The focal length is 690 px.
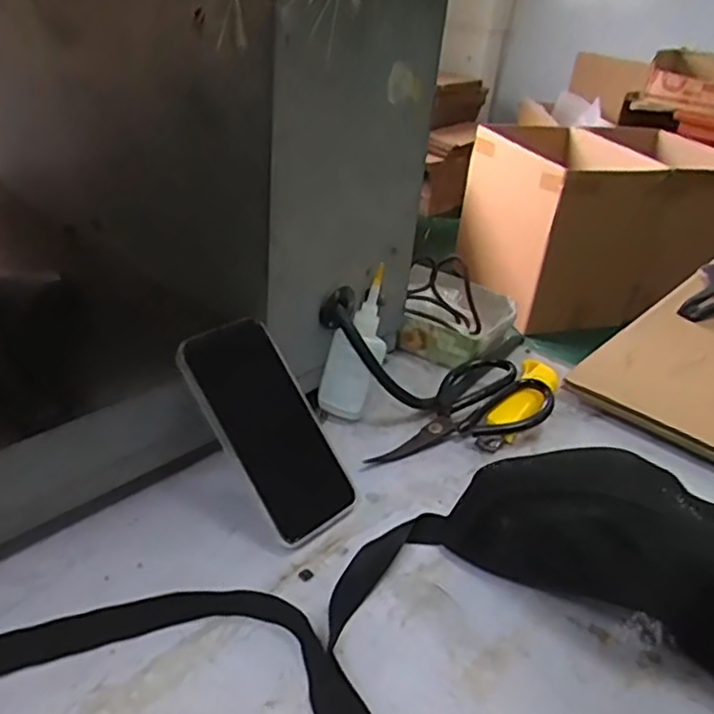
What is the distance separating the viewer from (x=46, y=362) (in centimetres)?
46.7

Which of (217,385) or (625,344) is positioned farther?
(625,344)

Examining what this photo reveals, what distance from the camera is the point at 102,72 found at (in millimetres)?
592

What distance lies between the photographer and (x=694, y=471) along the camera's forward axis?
61.9 centimetres

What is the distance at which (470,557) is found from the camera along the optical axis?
480 millimetres

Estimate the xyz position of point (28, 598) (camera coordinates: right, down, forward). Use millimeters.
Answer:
(-202, 148, 421)

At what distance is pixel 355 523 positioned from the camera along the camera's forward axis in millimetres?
510

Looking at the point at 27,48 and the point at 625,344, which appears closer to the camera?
the point at 27,48

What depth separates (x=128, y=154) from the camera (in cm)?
61.1

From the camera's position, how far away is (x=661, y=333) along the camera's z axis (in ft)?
2.662

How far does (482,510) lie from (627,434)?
0.244 m

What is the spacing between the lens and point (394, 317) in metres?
0.696

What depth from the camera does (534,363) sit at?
0.714 metres

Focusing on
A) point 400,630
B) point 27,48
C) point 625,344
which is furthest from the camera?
point 625,344

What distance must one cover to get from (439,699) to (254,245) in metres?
0.331

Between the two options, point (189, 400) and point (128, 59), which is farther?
point (128, 59)

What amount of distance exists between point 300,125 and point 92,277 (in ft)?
0.982

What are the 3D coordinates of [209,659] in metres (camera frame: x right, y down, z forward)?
(-0.087, 0.179, 0.405)

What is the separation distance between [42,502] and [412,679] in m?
0.255

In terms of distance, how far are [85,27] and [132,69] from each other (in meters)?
0.073

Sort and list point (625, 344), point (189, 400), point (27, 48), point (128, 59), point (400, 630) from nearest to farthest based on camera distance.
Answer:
point (400, 630) → point (189, 400) → point (128, 59) → point (27, 48) → point (625, 344)

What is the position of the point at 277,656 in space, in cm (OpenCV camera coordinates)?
(-4.8, 18.0, 41.2)

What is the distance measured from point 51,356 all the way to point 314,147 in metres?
0.239
